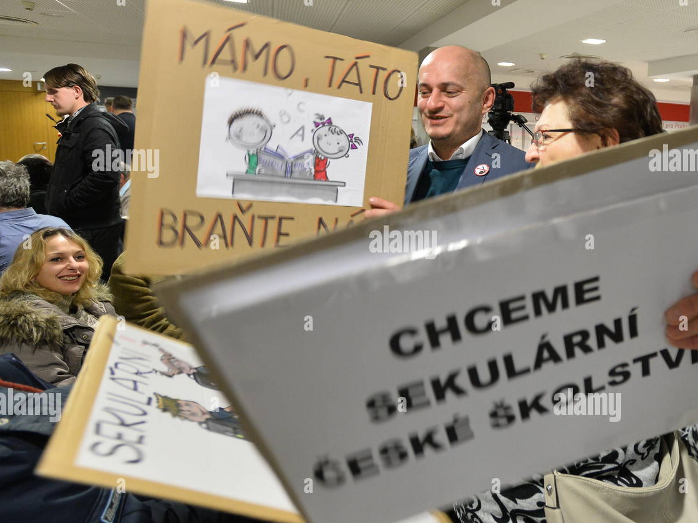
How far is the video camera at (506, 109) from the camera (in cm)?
285.4
